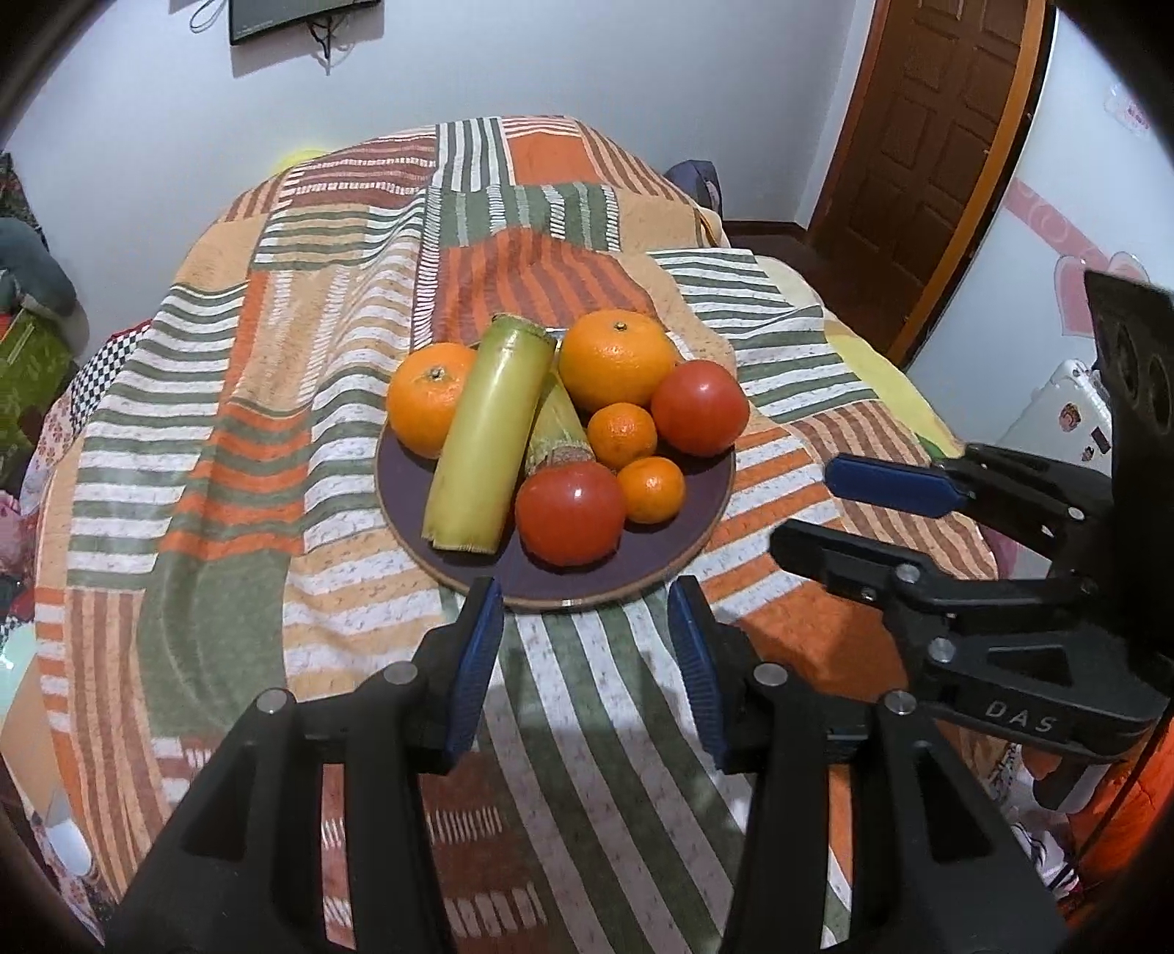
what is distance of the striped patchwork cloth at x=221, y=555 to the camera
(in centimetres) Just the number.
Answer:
18.2
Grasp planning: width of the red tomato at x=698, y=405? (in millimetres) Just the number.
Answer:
47
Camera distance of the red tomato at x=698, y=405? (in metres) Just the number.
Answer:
0.208
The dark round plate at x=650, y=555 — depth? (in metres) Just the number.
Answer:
0.201
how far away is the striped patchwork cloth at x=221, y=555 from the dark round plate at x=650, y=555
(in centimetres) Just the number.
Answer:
22.8
